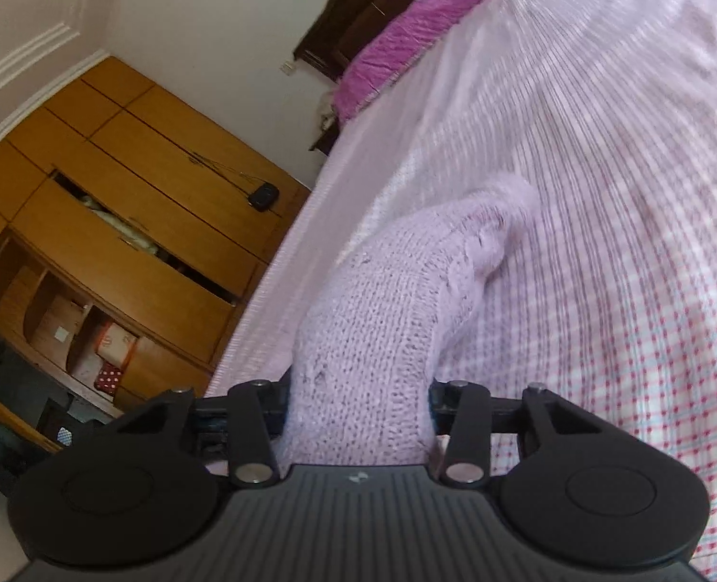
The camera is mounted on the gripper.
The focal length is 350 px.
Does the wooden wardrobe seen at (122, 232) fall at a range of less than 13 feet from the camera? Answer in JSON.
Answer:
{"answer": true}
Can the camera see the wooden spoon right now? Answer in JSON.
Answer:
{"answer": false}
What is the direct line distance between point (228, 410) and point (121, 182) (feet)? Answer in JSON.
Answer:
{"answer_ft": 7.8}
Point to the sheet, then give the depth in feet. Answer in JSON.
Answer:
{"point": [624, 270], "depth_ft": 0.5}
